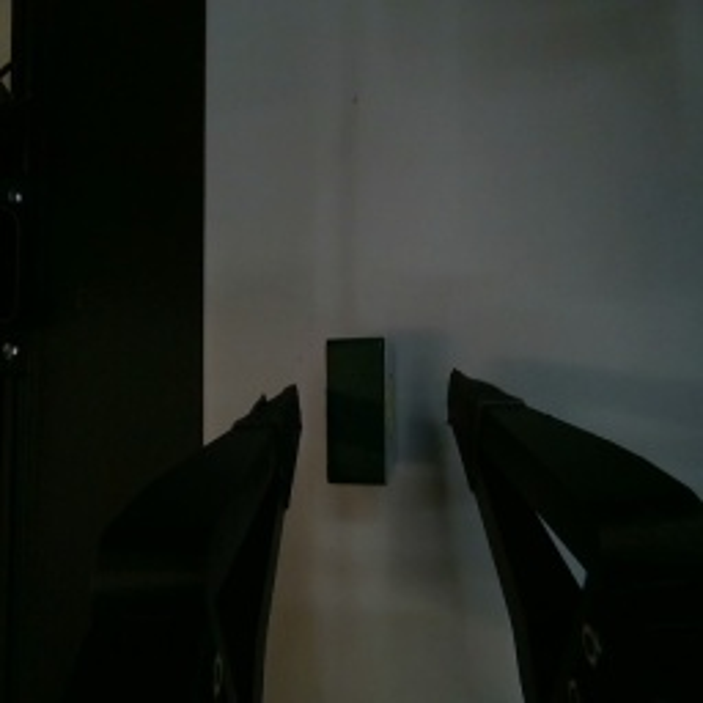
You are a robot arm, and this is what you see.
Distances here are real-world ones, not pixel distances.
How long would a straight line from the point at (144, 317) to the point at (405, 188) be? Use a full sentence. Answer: The distance of the point at (144, 317) from the point at (405, 188) is about 0.128 meters.
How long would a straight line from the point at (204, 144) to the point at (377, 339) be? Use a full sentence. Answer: The distance of the point at (204, 144) from the point at (377, 339) is about 0.118 meters.
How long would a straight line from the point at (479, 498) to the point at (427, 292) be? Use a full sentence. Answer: The distance of the point at (479, 498) from the point at (427, 292) is about 0.074 meters.
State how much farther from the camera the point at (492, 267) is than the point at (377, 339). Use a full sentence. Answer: The camera's distance to the point at (492, 267) is greater than its distance to the point at (377, 339) by 0.029 meters.
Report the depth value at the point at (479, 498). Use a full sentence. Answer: The point at (479, 498) appears at a camera distance of 0.123 meters.
